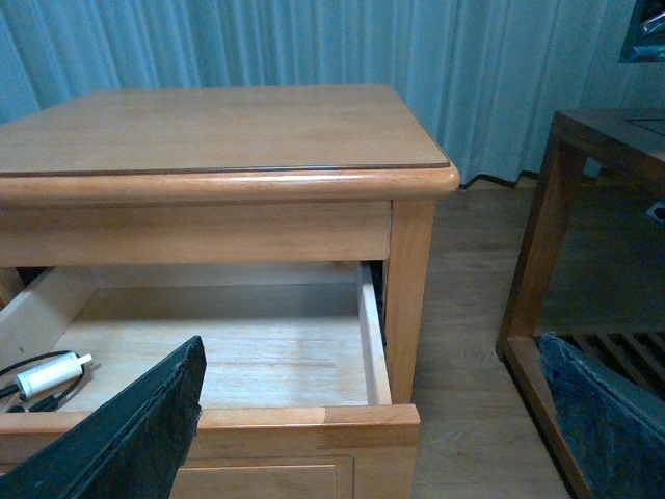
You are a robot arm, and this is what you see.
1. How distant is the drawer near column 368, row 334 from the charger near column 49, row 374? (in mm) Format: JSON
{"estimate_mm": 289}
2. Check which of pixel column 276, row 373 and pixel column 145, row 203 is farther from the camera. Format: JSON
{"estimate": "pixel column 276, row 373"}
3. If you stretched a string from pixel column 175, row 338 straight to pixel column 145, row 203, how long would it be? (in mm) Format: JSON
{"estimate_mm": 173}
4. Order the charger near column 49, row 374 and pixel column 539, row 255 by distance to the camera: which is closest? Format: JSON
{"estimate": "charger near column 49, row 374"}
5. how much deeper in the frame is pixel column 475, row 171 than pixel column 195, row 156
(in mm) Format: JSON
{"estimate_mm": 1168}
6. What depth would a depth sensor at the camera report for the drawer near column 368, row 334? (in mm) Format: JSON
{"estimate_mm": 360}
